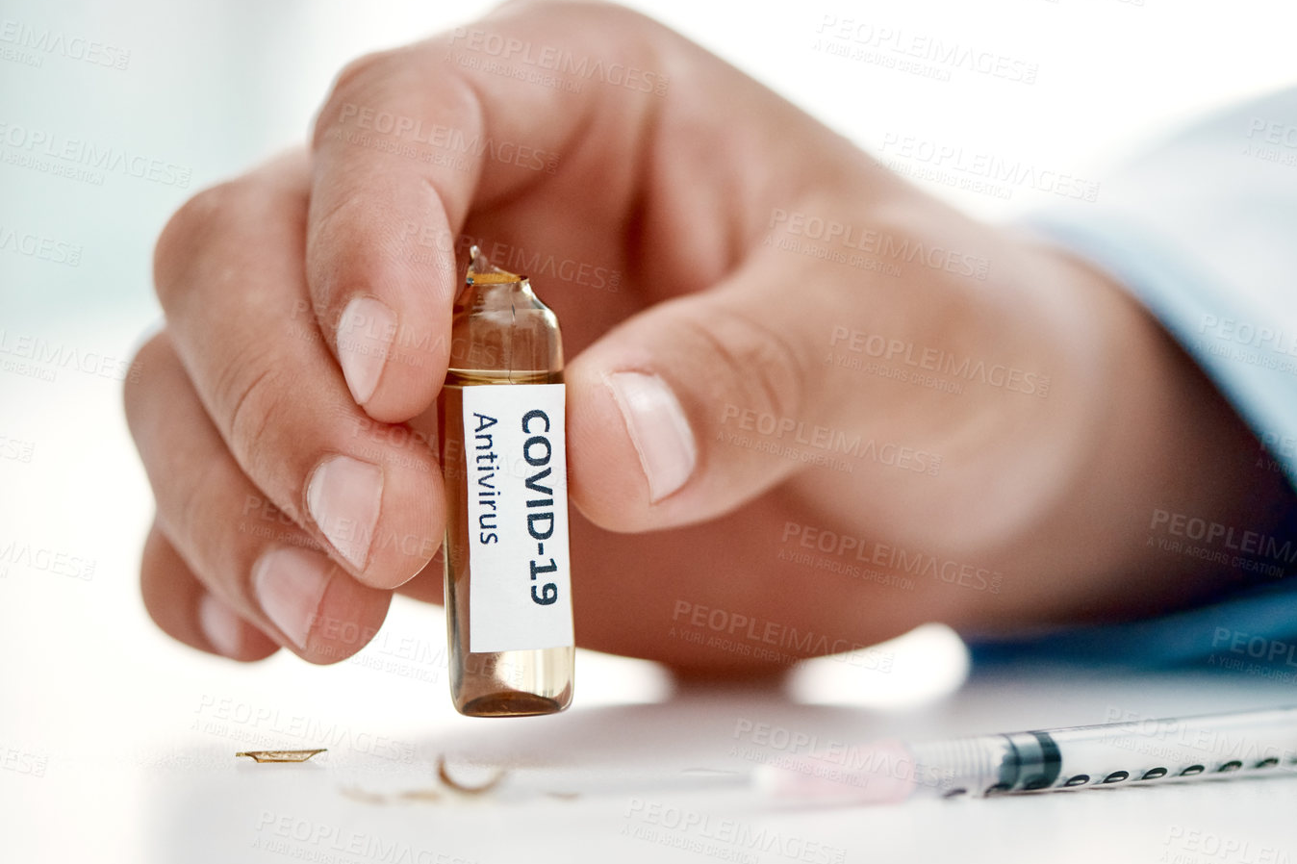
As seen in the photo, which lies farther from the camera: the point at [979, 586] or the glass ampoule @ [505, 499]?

the point at [979, 586]

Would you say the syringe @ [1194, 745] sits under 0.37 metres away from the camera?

yes

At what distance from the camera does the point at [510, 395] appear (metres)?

0.146 metres

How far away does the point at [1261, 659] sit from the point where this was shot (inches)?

8.3 inches

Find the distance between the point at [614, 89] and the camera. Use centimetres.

21.1 centimetres

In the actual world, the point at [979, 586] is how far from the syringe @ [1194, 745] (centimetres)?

6.8 centimetres

